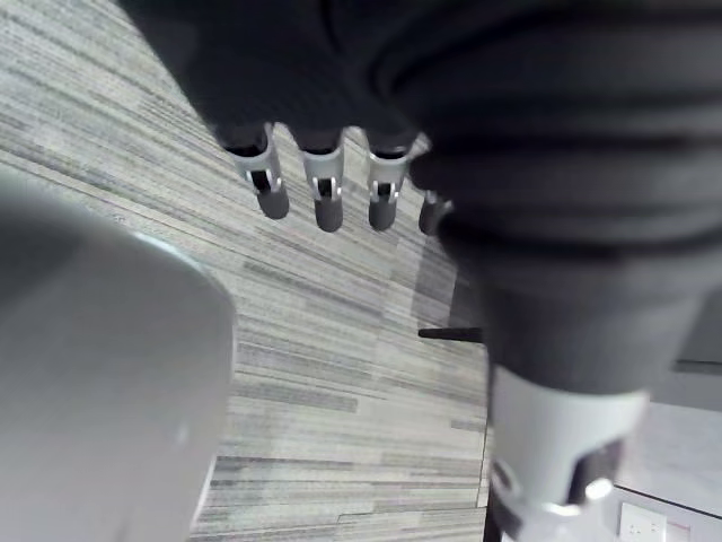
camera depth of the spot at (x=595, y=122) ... 2.0 in.
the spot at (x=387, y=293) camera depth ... 32.4 in.
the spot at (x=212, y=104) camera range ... 3.4 in.
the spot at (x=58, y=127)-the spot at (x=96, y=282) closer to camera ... The spot at (x=96, y=282).
